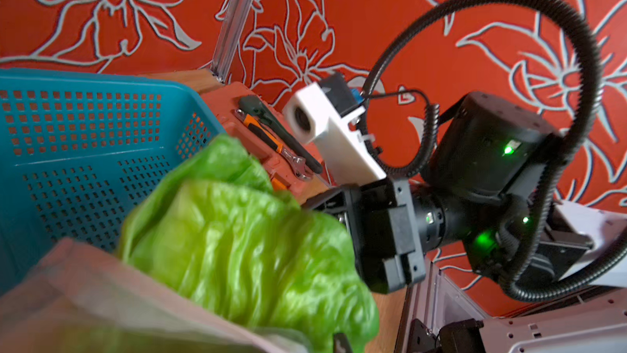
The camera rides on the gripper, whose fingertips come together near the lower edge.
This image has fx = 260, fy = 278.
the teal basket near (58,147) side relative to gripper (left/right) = left
